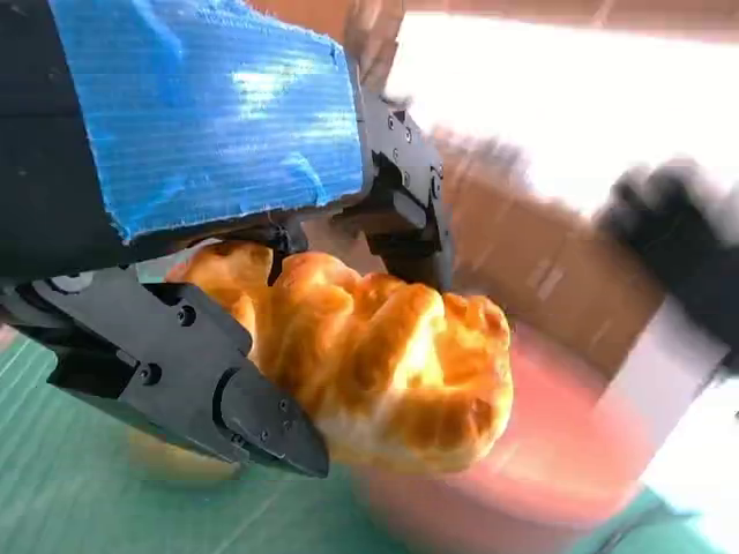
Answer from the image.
**Question:** For this image, is the point at (40, 413) less than 15 cm away from the camera? Return a boolean.
**Answer:** false

**Question:** how far away is the point at (106, 523) from the camera in this shot
Roughly is fine. Use a full sentence.
**Answer:** Looking through the camera, the point at (106, 523) is about 22 cm away.

**Question:** distance the point at (176, 494) and the point at (134, 439)
Roughly is fine. Use a full sentence.
**Answer:** The Euclidean distance from the point at (176, 494) to the point at (134, 439) measures 5 cm.

**Question:** Work out which of the point at (677, 50) and the point at (134, 439) is closer to the camera. Use a full sentence.
**Answer:** In the comparison between the point at (677, 50) and the point at (134, 439), the closer to the camera is the point at (134, 439).

**Question:** Camera-to-point at (162, 516) range? Roughly is fine. Use a full sentence.
**Answer:** The z-distance from the camera to the point at (162, 516) is 23 cm.

**Question:** From the camera, how far is the point at (176, 494)? Roughly is fine. Use a full sentence.
**Answer:** The picture puts the point at (176, 494) at a depth of 24 cm.

**Question:** How far does the camera sit from the point at (195, 493)? Roughly is fine. Use a full sentence.
**Answer:** Looking through the camera, the point at (195, 493) is about 25 cm away.

